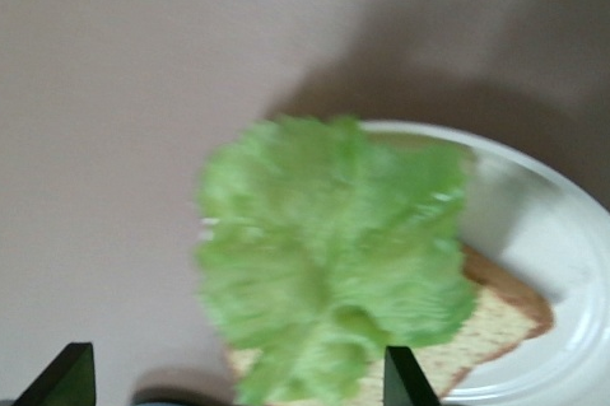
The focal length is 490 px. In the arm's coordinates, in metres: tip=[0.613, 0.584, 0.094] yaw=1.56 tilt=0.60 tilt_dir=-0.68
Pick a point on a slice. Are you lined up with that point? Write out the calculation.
Slice: pixel (512, 315)
Going straight down, the gripper lands at: (285, 282)
Error right in the image ~ 0.088 m
Error up in the image ~ -0.023 m
Image right, in the arm's axes = (cos(yaw), sin(yaw)) = (cos(1.56), sin(1.56)) = (0.011, 1.000)
Image up, in the arm's axes = (-sin(yaw), cos(yaw)) = (-1.000, 0.011)
Move = error right * image right + error up * image up = 0.088 * (0.011, 1.000) + (-0.023) * (-1.000, 0.011) = (0.024, 0.088) m
Target = tip + move = (0.613, 0.584) + (0.024, 0.088) = (0.637, 0.672) m
Length of the move = sqrt(0.024**2 + 0.088**2) = 0.091 m
Lined up (within 0.02 m)? 0.091 >= 0.02, so no
